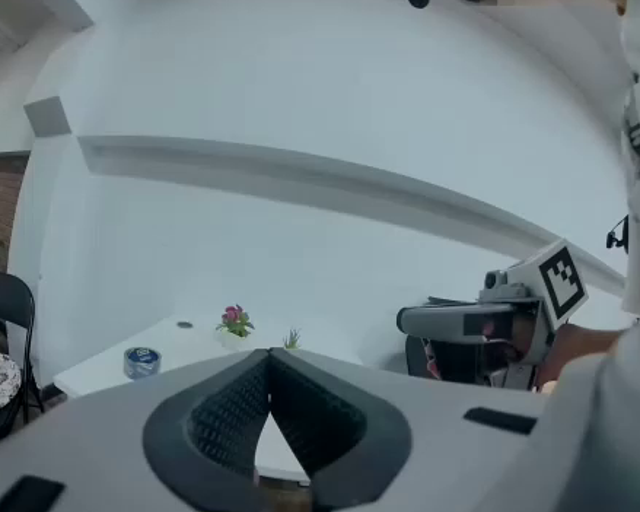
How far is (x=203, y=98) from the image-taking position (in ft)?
2.179

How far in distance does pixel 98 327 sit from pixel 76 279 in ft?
0.943

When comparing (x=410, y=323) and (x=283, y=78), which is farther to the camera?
(x=283, y=78)

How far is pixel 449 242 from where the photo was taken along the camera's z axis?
40.00 inches

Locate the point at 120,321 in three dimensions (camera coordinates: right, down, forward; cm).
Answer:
(-93.0, 33.6, 76.0)

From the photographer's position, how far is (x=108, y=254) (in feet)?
2.433

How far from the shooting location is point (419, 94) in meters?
0.794

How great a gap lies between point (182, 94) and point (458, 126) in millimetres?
1169

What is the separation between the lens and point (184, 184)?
2.623ft

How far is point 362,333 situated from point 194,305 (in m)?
0.734

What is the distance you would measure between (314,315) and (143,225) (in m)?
0.860

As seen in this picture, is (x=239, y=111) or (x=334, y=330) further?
(x=334, y=330)

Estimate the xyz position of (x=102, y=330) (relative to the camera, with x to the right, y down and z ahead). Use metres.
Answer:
(-1.057, 0.401, 0.740)

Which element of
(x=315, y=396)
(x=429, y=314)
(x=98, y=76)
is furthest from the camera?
(x=98, y=76)

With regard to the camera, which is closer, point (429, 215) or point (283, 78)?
point (283, 78)

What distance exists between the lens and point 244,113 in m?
0.691

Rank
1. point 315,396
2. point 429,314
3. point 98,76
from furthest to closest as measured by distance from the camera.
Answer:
point 98,76 > point 429,314 > point 315,396

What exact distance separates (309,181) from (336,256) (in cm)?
32.8

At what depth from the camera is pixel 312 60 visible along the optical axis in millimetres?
723

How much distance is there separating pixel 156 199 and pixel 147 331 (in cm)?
58.1

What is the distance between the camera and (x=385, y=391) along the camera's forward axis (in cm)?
7.4

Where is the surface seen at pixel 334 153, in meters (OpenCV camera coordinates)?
(0.061, -0.360, 0.747)

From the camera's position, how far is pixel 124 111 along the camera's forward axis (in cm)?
60.2
